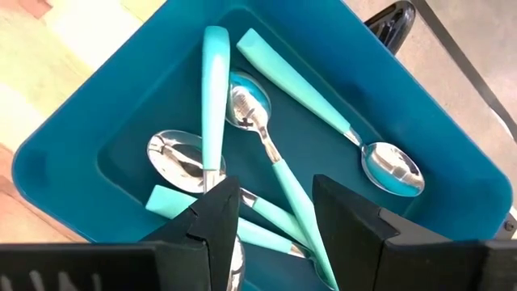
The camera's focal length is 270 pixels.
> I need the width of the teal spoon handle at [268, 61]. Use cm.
approx. 1.6 centimetres
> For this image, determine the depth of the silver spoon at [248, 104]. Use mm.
approx. 195 millimetres
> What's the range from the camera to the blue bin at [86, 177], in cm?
approx. 17.1 centimetres
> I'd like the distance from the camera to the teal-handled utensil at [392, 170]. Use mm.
approx. 218 millimetres
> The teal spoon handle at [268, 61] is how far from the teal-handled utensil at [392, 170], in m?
approx. 0.135 metres
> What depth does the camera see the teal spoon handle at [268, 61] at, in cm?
approx. 19.3 centimetres
